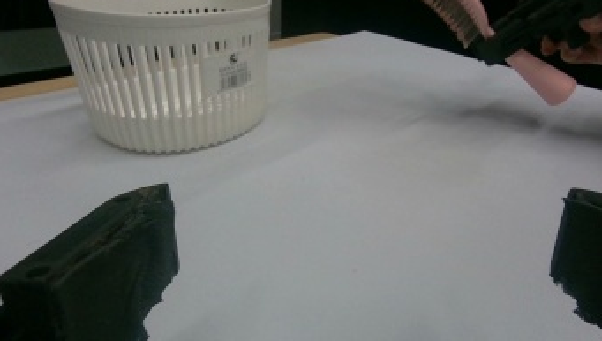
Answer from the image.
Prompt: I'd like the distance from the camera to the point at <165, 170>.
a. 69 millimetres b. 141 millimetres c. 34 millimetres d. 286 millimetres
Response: d

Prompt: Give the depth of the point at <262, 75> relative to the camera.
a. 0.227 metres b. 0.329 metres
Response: b

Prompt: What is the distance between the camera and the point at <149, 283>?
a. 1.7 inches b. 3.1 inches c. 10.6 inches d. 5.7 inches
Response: b

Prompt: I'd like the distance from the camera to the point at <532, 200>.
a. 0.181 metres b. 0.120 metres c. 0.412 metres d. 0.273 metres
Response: d

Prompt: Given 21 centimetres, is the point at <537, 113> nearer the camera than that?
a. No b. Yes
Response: a

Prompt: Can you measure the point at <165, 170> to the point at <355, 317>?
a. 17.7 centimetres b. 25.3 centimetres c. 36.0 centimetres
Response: a

